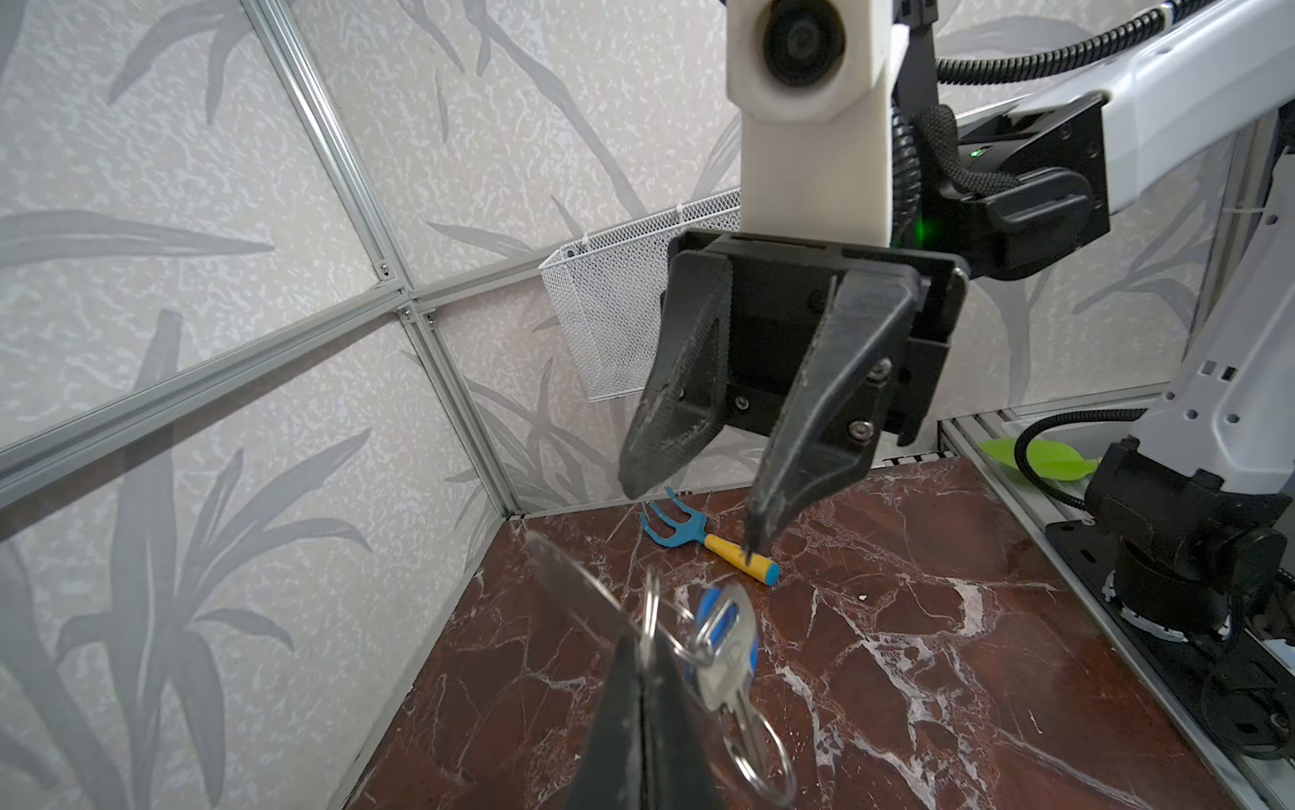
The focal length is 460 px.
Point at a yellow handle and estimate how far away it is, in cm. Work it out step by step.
Pixel: (717, 547)
Endpoints: (706, 536), (778, 578)
Apparent size = √((778 - 706)² + (578 - 536)²) = 83 px
True size ≈ 10.2 cm
Distance from the camera = focal length · true size / apparent size = 460 · 10.2 / 83 = 56.5 cm
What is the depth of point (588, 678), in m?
0.488
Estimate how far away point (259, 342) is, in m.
0.453
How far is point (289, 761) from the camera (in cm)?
44.7
